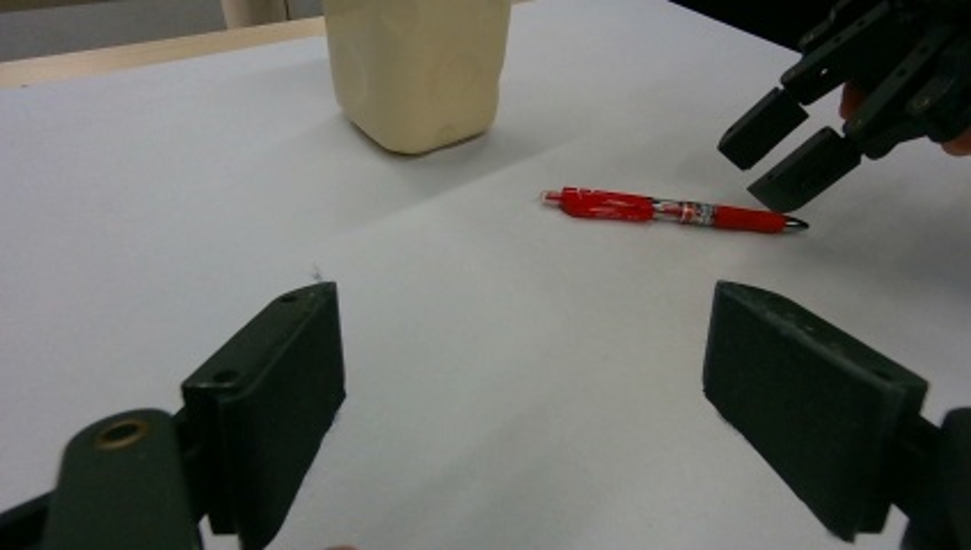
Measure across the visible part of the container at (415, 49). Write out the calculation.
True size ~ 9.7 cm
Edges: (333, 76), (498, 76)
Apparent size = 498 - 333 = 165 px
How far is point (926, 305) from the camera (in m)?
0.249
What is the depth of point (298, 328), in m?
0.080
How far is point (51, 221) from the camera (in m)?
0.229
